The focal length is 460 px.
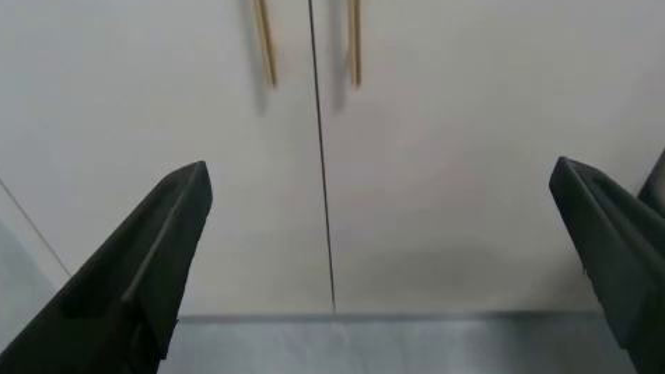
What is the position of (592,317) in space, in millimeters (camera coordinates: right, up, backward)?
(499, -249, -838)

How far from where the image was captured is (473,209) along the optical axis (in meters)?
0.617

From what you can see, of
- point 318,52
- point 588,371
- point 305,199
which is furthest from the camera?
point 588,371

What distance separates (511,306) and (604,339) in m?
0.173

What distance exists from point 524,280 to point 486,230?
166mm

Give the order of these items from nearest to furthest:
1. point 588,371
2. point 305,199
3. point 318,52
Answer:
point 318,52 < point 305,199 < point 588,371

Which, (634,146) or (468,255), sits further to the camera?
(468,255)

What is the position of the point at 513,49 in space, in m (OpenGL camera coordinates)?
(0.183, 0.138, -0.451)

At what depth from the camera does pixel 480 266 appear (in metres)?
0.715

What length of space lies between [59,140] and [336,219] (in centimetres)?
34.9

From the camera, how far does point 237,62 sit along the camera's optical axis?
0.464 m

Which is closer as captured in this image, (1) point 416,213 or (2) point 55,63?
(2) point 55,63

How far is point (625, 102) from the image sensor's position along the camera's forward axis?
0.494 metres

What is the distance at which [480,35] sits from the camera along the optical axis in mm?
441

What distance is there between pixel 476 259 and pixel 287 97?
0.404 m

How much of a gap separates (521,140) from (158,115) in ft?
1.370

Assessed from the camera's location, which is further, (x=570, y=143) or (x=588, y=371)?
(x=588, y=371)

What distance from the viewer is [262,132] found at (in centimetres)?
52.7

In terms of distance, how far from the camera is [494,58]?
0.457 metres

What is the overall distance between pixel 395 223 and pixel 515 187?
16.8 cm

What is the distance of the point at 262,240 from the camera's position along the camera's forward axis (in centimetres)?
66.3

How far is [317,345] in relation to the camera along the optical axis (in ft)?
2.754

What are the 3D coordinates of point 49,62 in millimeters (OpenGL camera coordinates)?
(-281, 124, -464)
